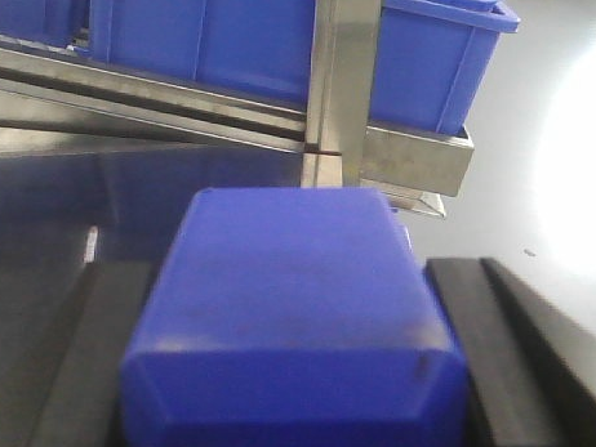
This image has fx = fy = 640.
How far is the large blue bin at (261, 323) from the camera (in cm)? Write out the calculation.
Real size ~ 3.9 cm
Opposite edges: (138, 323), (447, 323)
Size in the image = 447 - 138 = 309 px
Depth = focal length * real size / size in the image = 640 * 3.9 / 309 = 8.1 cm
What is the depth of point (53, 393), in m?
0.08
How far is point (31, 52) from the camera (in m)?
0.73
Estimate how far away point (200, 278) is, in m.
0.09
